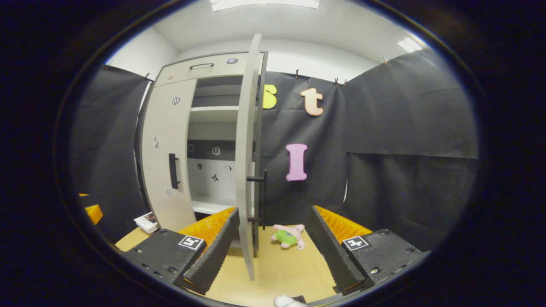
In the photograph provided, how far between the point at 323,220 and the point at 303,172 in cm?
94.4

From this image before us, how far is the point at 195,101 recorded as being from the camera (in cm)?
67.9

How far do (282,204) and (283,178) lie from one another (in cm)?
25.2

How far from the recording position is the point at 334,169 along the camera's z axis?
1057 millimetres

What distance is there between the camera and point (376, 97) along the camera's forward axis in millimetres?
680

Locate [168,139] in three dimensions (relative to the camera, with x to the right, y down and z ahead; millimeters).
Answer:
(-396, -75, 401)

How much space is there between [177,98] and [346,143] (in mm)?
1216

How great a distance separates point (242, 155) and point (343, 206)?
1212 millimetres

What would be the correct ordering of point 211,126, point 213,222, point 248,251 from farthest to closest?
1. point 211,126
2. point 248,251
3. point 213,222

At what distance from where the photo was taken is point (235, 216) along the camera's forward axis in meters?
0.133

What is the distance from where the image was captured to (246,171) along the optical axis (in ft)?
0.686

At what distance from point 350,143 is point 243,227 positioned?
1.087m

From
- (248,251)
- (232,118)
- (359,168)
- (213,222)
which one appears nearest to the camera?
(213,222)

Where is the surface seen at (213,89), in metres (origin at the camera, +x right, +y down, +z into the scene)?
(-0.306, -0.389, 0.569)

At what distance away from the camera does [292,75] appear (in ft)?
3.362

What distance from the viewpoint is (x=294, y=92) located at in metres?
1.021

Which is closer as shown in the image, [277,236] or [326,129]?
[277,236]

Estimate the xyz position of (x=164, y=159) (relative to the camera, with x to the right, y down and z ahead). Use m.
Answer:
(-0.421, 0.013, 0.404)

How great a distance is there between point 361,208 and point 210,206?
1.060m

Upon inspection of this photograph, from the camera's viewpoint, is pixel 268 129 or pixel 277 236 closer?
pixel 277 236

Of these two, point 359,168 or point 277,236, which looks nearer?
point 277,236

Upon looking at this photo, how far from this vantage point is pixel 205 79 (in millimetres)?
431

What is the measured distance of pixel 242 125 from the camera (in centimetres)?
19.4
